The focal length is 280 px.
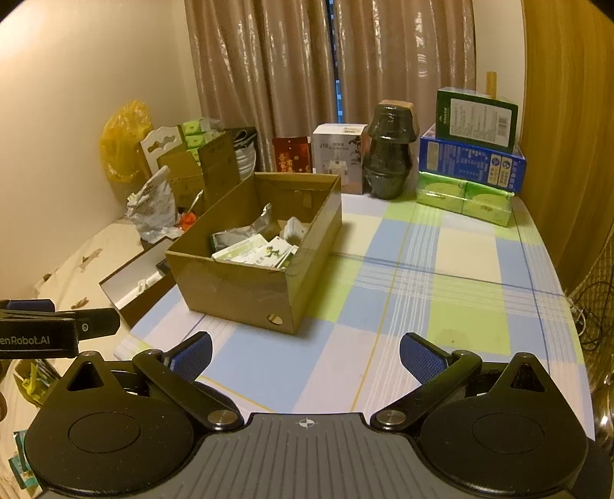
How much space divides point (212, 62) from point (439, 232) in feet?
6.361

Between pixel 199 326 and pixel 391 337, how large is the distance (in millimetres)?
315

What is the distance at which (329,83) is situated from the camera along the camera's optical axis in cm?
145.1

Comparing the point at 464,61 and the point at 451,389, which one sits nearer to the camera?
the point at 451,389

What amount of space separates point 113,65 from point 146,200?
103.3 cm

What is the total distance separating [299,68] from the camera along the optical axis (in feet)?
4.754

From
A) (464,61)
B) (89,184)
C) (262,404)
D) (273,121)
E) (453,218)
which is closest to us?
(262,404)

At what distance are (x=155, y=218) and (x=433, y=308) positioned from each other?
1221 millimetres

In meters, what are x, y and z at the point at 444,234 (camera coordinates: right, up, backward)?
(0.324, 0.073, -0.612)

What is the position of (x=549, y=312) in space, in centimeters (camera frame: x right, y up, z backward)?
(46.0, -8.8, -39.1)

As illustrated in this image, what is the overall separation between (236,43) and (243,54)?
4.39 inches

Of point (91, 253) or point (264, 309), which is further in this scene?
point (91, 253)

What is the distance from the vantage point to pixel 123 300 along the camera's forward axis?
3.050 feet

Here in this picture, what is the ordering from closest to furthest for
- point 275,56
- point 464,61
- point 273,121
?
point 464,61
point 275,56
point 273,121

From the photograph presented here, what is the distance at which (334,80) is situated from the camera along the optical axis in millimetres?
1435

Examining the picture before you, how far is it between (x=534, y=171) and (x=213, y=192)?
4.582 ft

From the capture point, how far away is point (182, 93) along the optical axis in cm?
175.4

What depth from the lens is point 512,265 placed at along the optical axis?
0.503 m

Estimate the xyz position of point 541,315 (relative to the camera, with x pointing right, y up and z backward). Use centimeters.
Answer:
(43.5, -9.1, -39.1)

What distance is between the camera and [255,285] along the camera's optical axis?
0.389m

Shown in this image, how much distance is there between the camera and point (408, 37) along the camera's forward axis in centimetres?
112.9

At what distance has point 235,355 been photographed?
0.411 metres

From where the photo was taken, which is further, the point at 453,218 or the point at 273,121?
the point at 273,121
